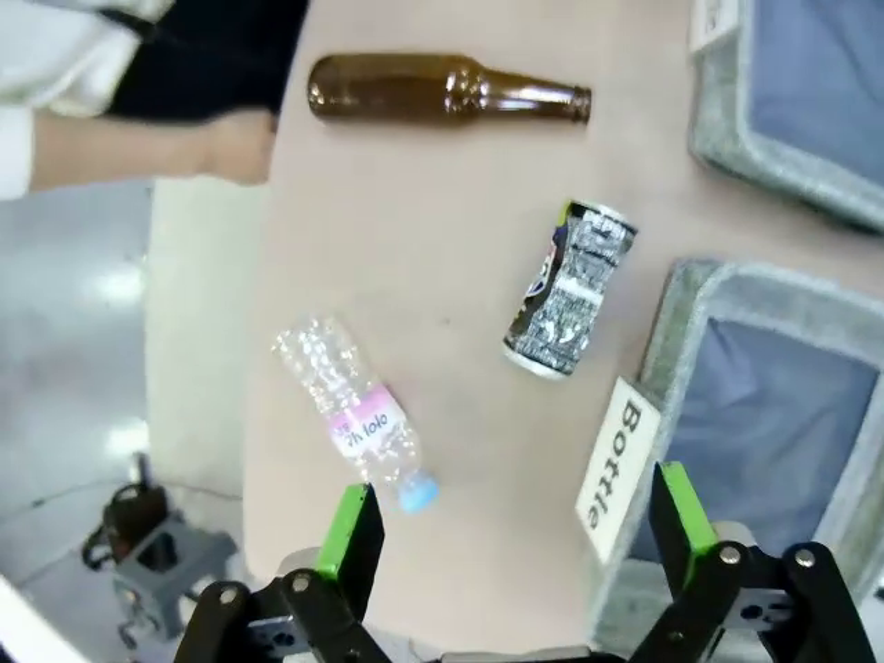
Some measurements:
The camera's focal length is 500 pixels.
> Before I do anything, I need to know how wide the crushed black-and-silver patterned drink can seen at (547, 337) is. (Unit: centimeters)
Something like 4.3 cm.
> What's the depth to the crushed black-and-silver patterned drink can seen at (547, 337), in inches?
It's roughly 11.9 in from the lens.
